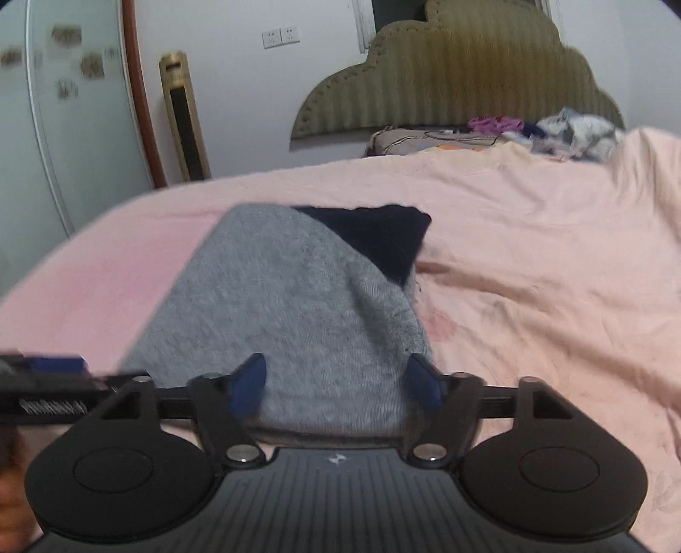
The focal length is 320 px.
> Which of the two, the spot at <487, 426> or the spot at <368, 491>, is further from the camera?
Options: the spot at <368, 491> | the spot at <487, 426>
the spot at <487, 426>
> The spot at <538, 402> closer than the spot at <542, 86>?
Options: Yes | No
Yes
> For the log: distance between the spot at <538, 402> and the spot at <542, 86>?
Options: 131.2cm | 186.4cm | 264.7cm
186.4cm
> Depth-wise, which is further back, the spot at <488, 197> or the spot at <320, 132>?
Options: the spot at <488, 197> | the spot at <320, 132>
the spot at <320, 132>
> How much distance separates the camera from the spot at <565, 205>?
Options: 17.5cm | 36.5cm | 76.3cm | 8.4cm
36.5cm
